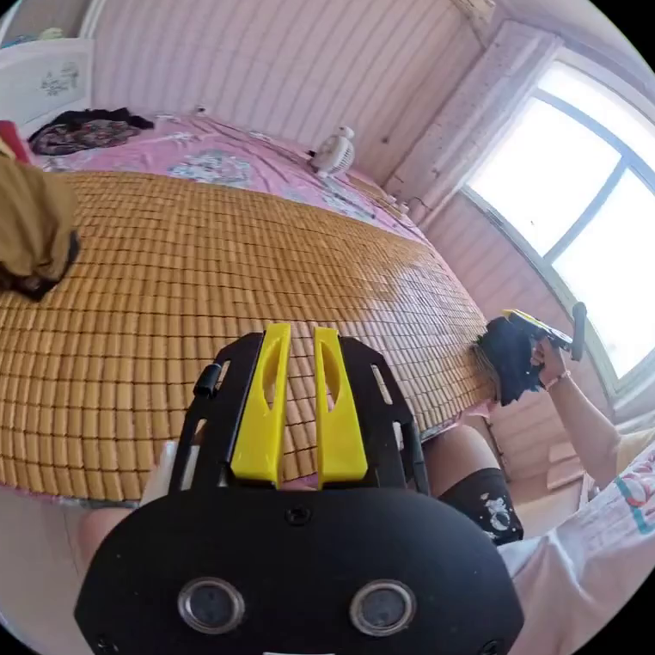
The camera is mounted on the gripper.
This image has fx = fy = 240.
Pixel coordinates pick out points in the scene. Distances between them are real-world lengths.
range the spot at pixel <382, 179> to the spot at pixel <517, 251>:
124.0 centimetres
the spot at pixel <431, 426> camera depth:
44.3 centimetres
depth reading for the spot at pixel <220, 202>:
54.5 centimetres
the spot at pixel <517, 251> camera depth:
118.7 centimetres
the spot at pixel <382, 179> camera depth:
182.9 centimetres
range to the spot at pixel <303, 371>:
36.7 centimetres
